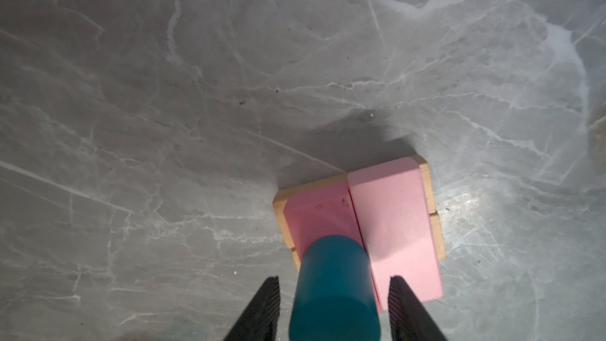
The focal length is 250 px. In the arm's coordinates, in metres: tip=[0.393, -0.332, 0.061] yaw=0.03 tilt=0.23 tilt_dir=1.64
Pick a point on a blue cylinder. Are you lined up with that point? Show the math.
Blue cylinder: at (334, 324)
Where the gripper would land: (332, 293)
Error right in the picture ≈ 0.001 m
Error up in the picture ≈ 0.003 m
Picture right, in the arm's axes = (cos(yaw), sin(yaw)) = (cos(0.03), sin(0.03)) = (1.000, 0.030)
Picture up, in the arm's axes = (-sin(yaw), cos(yaw)) = (-0.030, 1.000)
Move = error right × picture right + error up × picture up = 0.001 × (1.000, 0.030) + 0.003 × (-0.030, 1.000) = (0.001, 0.003) m
Goal = tip + move = (0.393, -0.332) + (0.001, 0.003) = (0.394, -0.329) m
Distance to move = √(0.001² + 0.003²) = 0.003 m
Lined up (within 0.02 m)? 0.003 < 0.02, so yes
